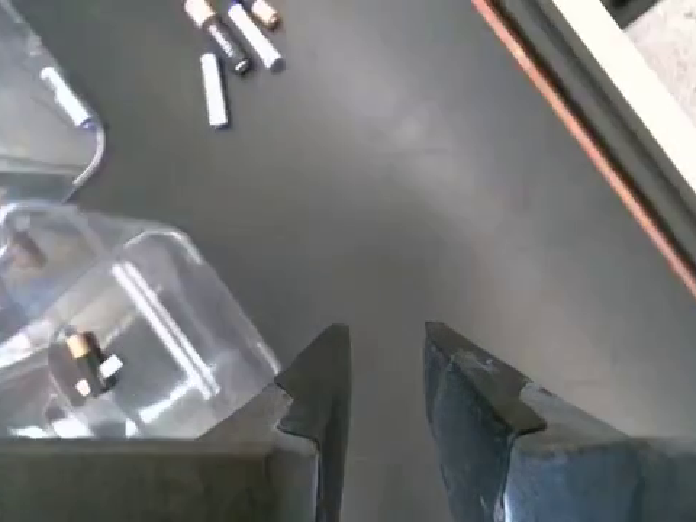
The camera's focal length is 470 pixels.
Measured from the camera, pixel (413, 105) is 10.9 inches away.
The direct distance between pixel (231, 152) and pixel (413, 105) works out to 4.5 inches.
Measured from the camera, pixel (666, 138) is 9.7 inches away.
A string stretched from pixel (577, 145) to pixel (666, 138) would measure 1.6 inches.
